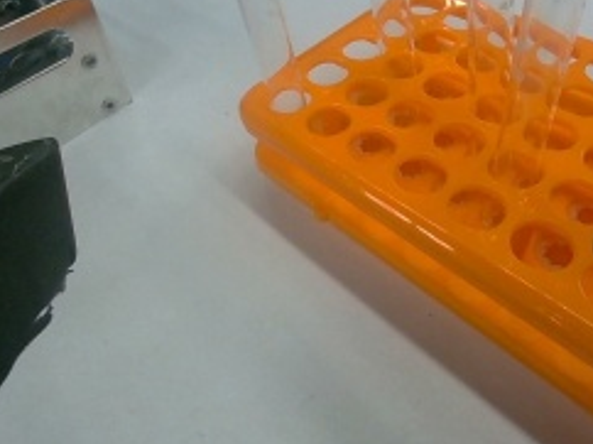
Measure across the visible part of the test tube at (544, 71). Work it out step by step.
Physical size ≈ 1.6 cm
Endpoints: (512, 65), (564, 76)
Size in the image = √((564 − 512)² + (76 − 65)²) = 53 px
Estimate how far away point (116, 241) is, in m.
0.24
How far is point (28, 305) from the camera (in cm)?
7.3
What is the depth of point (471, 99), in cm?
20.6
